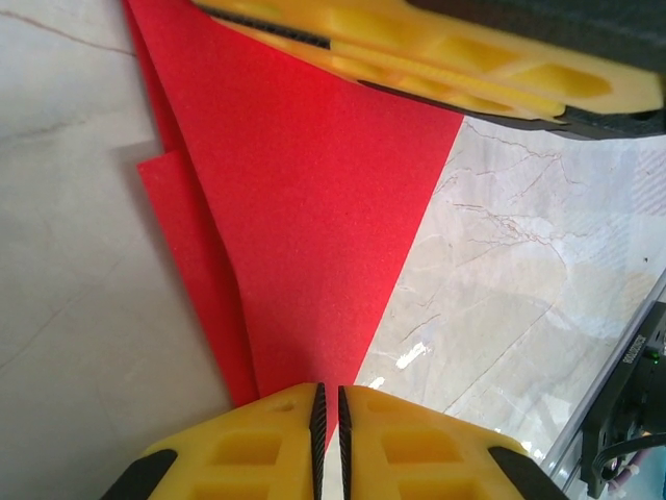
To be level with the paper at (312, 208), the gripper must still advance 13 mm.
In the wrist camera image, the vertical offset of the paper at (312, 208) from the gripper's pointing line is 43 mm up.
Measured sideways from the fingers, the position of the paper at (312, 208) is 4 mm left.
